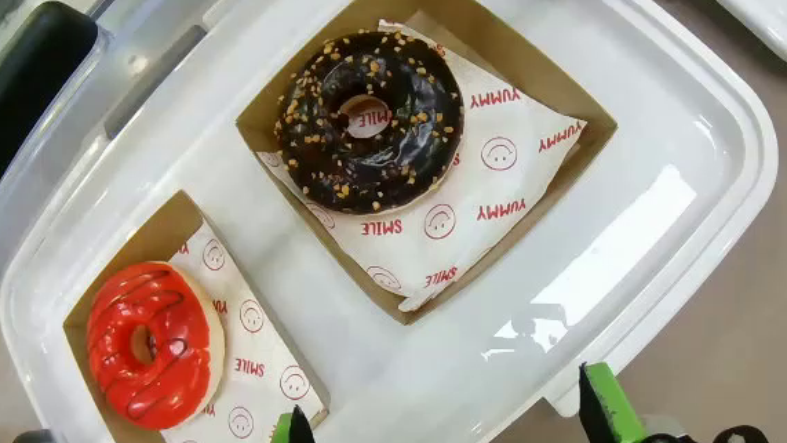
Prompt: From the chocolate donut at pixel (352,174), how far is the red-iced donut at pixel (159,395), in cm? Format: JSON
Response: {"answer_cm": 13.9}

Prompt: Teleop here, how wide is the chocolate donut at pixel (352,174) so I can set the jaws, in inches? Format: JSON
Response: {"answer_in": 3.4}

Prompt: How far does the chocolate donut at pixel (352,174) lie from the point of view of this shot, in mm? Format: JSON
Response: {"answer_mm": 220}

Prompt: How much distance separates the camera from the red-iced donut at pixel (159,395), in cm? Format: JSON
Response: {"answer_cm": 21.5}

